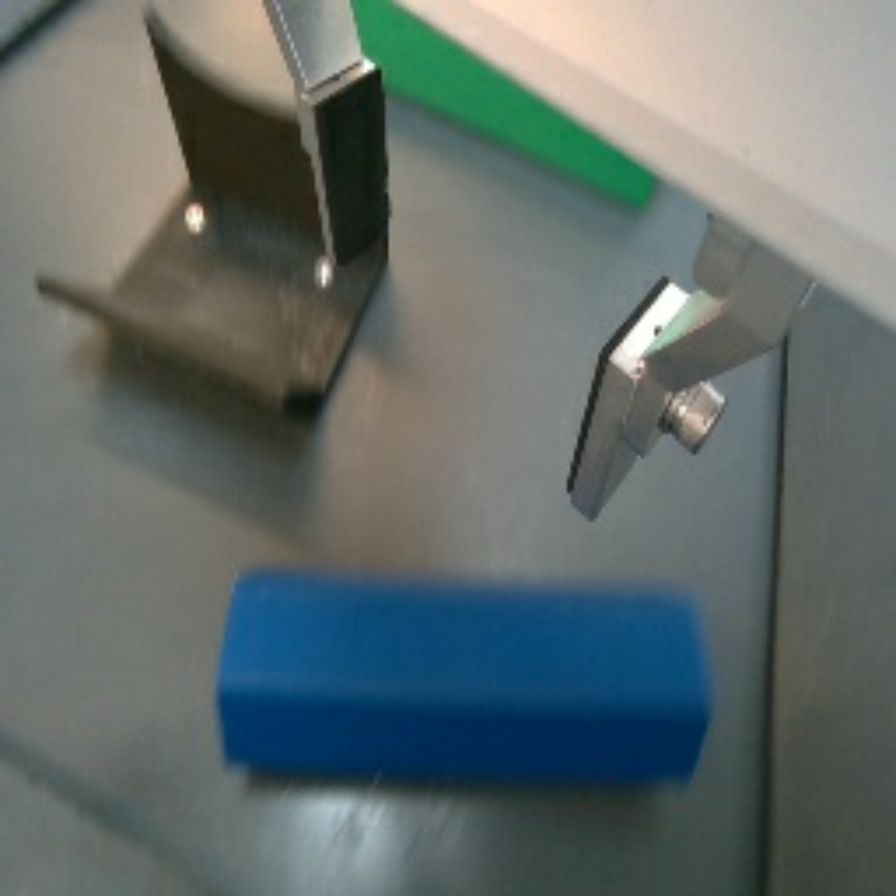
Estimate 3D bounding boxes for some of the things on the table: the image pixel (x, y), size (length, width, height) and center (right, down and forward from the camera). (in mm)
1. blue rectangular block: [320, 677]; [146, 41, 46]; [4, 62, 184] mm

